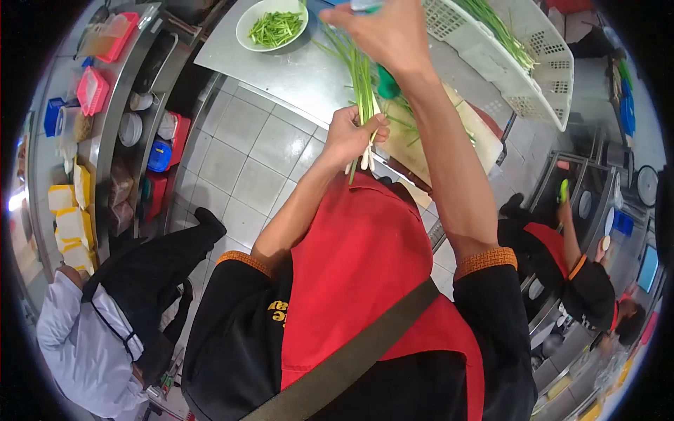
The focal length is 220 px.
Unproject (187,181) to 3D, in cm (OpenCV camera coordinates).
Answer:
(-111.9, -27.1, 125.2)

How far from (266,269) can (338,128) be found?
0.842 ft

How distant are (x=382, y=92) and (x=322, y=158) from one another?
140 millimetres

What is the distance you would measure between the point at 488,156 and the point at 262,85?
566mm

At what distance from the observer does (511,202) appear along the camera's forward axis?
4.788 ft

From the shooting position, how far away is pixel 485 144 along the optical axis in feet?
1.40

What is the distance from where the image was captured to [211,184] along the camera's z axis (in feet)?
4.25

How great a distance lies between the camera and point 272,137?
120.5 centimetres

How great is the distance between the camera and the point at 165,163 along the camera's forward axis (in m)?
0.92

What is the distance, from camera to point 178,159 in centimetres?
104.8

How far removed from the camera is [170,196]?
47.19 inches

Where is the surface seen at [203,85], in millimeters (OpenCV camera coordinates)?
(-792, -761, 868)

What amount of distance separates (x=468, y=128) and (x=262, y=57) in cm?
50.2

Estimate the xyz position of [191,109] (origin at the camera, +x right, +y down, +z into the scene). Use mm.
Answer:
(-873, -634, 901)

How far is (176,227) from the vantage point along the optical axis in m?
1.31

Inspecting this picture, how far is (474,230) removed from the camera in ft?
0.77

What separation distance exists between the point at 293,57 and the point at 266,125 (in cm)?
92.1
